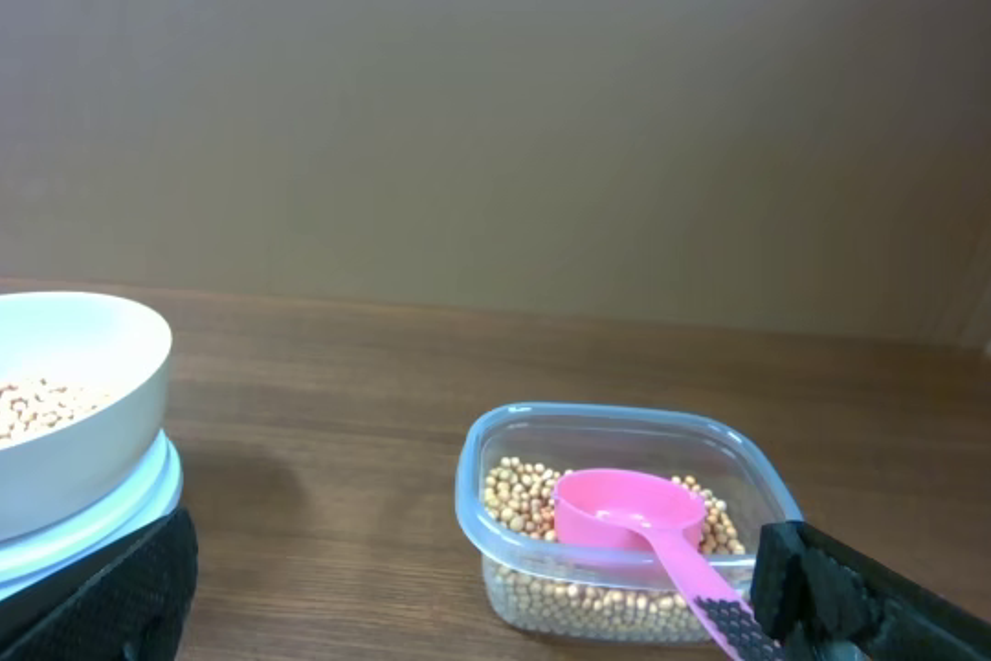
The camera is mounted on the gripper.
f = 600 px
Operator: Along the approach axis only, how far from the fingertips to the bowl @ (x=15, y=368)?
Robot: about 0.239 meters
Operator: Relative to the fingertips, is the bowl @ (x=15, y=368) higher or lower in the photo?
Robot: higher
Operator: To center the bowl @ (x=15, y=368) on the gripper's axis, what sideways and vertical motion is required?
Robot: left by 0.285 meters / down by 0.097 meters
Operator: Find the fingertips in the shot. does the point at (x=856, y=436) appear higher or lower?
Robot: higher
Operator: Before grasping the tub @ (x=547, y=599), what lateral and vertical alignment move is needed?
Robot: right by 0.027 meters / down by 0.149 meters
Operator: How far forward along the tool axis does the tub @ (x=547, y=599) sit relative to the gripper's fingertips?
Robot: about 0.120 meters
